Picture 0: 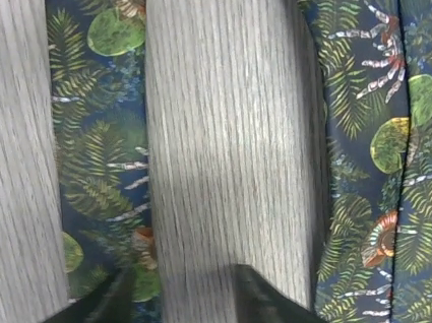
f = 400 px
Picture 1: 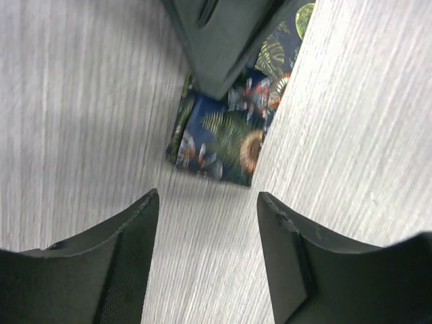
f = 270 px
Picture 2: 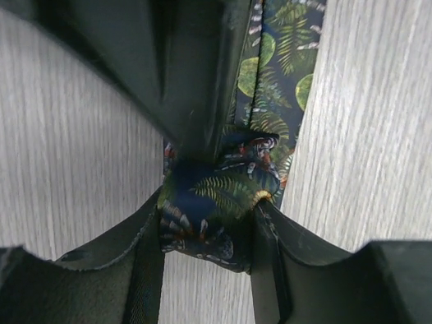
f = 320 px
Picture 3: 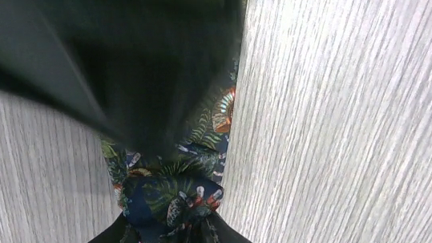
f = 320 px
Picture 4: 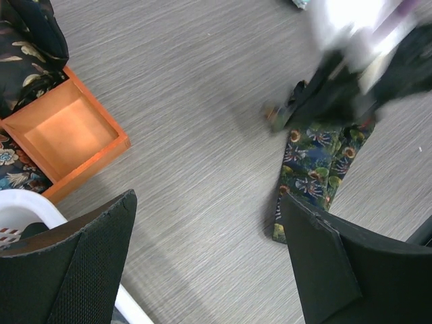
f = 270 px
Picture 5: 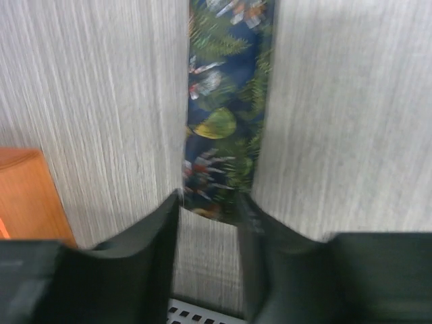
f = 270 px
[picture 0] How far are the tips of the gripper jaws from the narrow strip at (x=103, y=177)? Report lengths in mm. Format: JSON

{"result_mm": 45}

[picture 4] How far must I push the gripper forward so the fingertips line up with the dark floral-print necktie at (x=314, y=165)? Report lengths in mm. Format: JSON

{"result_mm": 160}

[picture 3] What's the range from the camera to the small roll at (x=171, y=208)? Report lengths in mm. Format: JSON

{"result_mm": 111}

